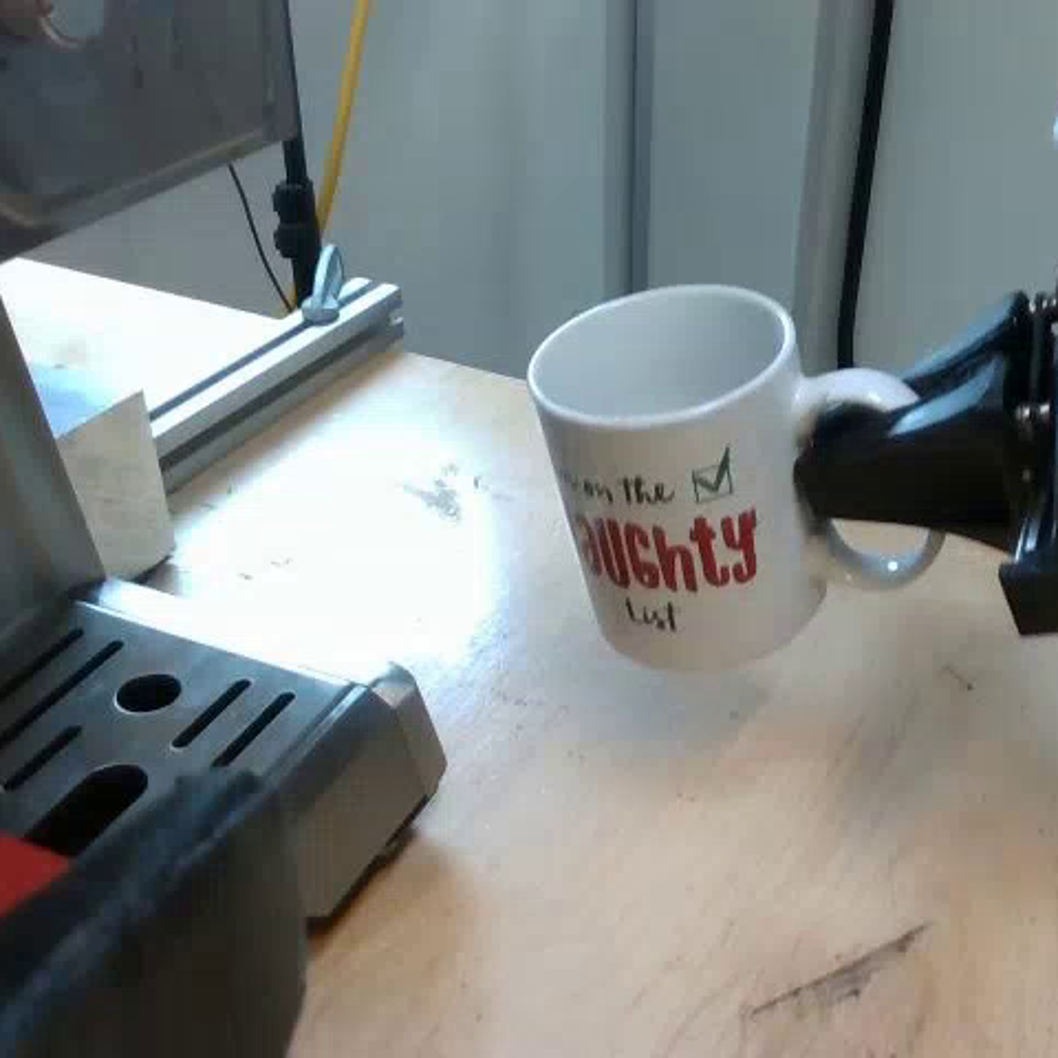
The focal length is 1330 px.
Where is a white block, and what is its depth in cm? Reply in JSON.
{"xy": [102, 474], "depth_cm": 51.6}
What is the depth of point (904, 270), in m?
1.350
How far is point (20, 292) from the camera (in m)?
0.781
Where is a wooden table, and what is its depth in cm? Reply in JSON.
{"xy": [642, 882], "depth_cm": 43.4}
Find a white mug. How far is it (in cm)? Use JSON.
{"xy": [675, 474], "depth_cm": 37.0}
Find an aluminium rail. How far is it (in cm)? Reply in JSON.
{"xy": [278, 353], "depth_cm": 67.2}
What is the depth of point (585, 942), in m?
0.412
